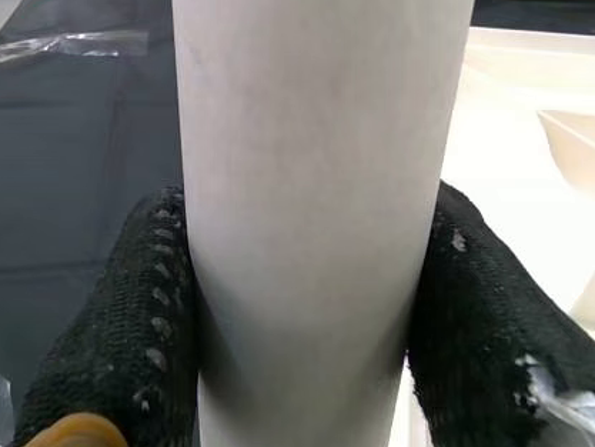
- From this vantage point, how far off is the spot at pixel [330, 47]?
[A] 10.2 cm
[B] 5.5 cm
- B
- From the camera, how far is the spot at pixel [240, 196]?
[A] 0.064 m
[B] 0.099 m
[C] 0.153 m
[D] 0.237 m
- A
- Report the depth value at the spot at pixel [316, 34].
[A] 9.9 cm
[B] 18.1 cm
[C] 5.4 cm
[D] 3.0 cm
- C
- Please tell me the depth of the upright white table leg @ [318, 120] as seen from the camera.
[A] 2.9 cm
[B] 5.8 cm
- B
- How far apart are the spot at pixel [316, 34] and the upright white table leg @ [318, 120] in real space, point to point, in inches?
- 0.3 in
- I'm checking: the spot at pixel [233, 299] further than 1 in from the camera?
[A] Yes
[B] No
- A
